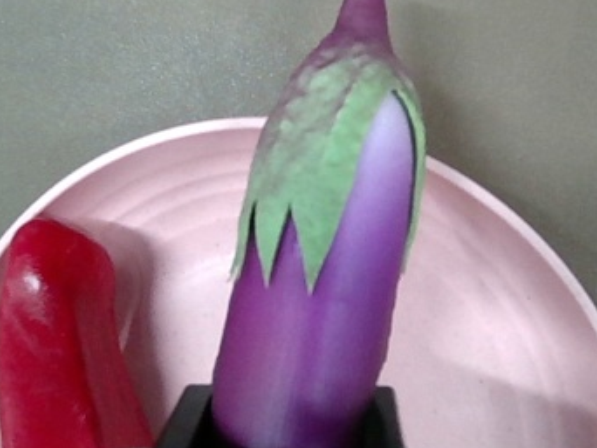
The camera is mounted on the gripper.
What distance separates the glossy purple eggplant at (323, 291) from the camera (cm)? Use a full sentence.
The glossy purple eggplant at (323, 291) appears at a camera distance of 12.6 cm.
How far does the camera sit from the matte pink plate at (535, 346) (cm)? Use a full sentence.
The camera is separated from the matte pink plate at (535, 346) by 18.3 cm.
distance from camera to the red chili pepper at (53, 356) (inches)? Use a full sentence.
In this image, the depth of the red chili pepper at (53, 356) is roughly 6.9 in.
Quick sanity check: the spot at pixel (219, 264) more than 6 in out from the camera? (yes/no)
Yes.
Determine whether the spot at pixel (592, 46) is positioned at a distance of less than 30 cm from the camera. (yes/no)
Yes.
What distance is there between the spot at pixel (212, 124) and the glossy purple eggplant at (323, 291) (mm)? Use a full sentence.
The distance of the spot at pixel (212, 124) from the glossy purple eggplant at (323, 291) is about 75 mm.
